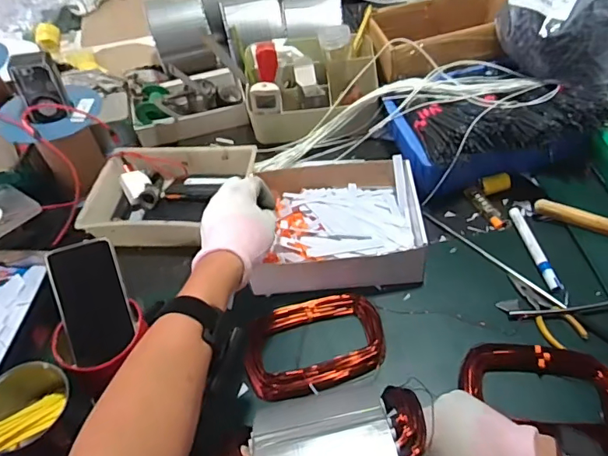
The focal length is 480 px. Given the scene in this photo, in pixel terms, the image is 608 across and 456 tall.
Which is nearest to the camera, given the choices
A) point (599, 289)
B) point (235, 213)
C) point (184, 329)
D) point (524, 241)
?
point (184, 329)

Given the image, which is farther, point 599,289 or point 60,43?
point 60,43

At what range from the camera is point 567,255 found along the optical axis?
65.8 cm

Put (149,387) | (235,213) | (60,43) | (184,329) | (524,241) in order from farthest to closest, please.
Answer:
(60,43) → (524,241) → (235,213) → (184,329) → (149,387)

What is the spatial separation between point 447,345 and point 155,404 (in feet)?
1.234

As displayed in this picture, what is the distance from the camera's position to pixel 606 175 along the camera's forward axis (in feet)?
2.475

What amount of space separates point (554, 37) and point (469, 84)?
5.38 inches

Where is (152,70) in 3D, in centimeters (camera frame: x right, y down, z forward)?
(-32.6, -34.2, 107.7)

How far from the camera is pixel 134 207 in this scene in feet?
2.669

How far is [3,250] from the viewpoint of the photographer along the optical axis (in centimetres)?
76.6

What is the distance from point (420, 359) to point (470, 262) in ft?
0.574

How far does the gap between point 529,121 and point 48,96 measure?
0.718m

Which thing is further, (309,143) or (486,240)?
(309,143)

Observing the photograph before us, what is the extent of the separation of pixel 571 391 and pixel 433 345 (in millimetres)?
165

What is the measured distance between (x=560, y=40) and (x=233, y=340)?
0.638 meters

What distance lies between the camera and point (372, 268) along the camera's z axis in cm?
67.8

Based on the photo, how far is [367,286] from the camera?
2.231 ft

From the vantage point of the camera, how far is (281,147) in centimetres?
87.5

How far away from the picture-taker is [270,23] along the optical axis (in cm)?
92.1

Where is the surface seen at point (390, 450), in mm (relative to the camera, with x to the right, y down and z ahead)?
(62, 160, 344)

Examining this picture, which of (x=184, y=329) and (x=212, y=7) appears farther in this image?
(x=212, y=7)

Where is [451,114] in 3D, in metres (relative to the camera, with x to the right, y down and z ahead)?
(0.229, -0.176, 0.738)

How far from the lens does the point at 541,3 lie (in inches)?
27.65
